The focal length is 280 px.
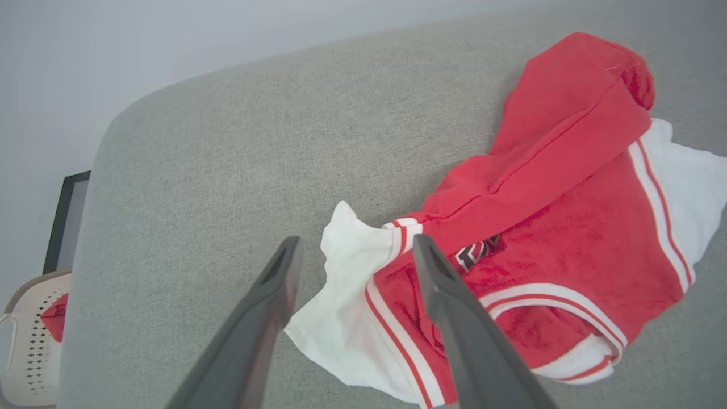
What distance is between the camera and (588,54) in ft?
0.735

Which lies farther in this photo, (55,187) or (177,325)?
(55,187)

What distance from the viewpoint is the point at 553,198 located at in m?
0.181

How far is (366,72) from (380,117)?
7.3 cm

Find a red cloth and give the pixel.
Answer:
[56, 318]

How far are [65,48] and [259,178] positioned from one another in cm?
50.9

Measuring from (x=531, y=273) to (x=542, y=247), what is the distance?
2.0cm

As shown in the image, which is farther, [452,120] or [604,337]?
[452,120]

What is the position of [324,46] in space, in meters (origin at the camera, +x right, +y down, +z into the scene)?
(-0.051, -0.193, 0.357)

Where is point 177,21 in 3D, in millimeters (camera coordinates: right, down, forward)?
(-313, -293, 449)

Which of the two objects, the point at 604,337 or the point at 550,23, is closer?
the point at 604,337

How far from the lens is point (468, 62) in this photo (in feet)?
1.014

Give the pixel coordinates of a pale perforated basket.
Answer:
(23,341)

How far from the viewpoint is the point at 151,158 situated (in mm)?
312

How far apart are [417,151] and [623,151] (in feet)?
0.503

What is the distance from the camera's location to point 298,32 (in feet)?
1.636

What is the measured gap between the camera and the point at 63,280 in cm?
51.3

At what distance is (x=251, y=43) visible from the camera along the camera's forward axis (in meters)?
0.504

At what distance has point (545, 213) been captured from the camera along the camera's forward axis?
0.193 meters
